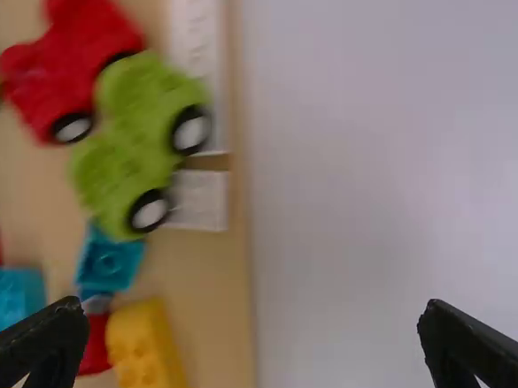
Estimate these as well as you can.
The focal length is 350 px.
The fingertips will meet the yellow block at (146, 351) after a gripper-frame move of 60 mm left, 95 mm down and 66 mm forward.
To line the gripper up with the teal block at (108, 258), it needs to move 84 mm left.
The fingertips would come level with the teal block at (108, 258) after a forward move of 95 mm.
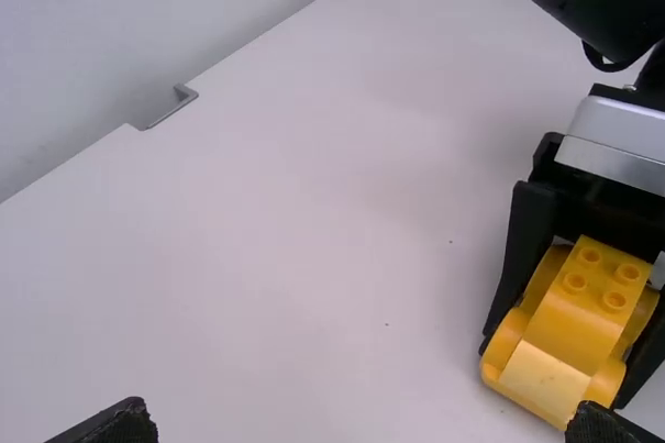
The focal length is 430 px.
To line the gripper up with the yellow block at (578, 314), it needs to move 93 mm right.
The fingertips would come level with the yellow block at (578, 314) after a forward move of 82 mm.
